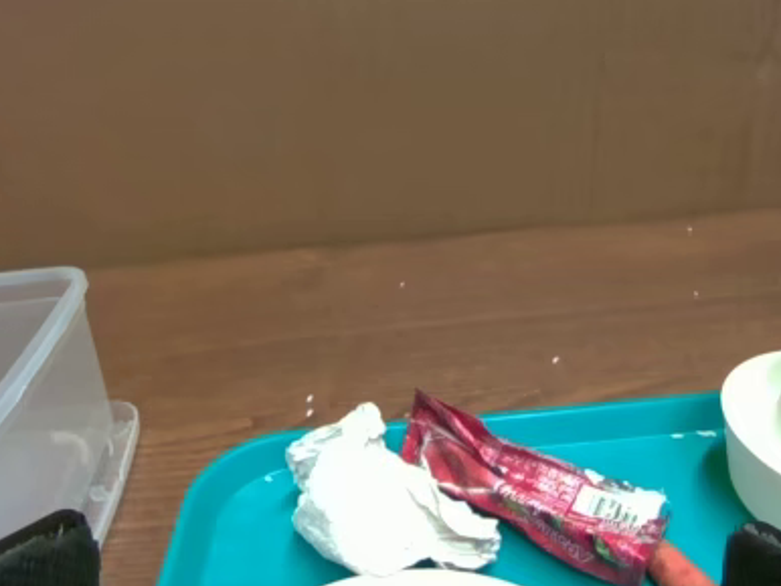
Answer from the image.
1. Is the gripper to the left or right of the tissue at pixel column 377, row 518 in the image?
right
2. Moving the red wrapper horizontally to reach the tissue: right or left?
left
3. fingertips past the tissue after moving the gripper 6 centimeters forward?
no
